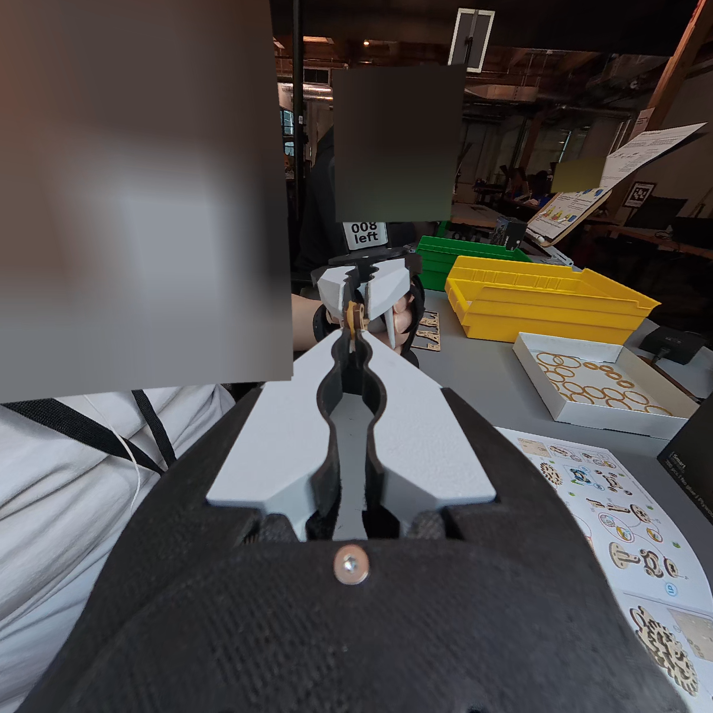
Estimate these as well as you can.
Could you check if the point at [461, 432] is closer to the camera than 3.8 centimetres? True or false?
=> false
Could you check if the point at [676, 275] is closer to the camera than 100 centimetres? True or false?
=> false
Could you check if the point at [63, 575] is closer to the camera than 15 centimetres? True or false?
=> false
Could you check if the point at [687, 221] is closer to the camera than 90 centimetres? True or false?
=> false
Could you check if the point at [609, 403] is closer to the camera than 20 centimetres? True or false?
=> false
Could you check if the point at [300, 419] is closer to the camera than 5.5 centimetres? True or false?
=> false
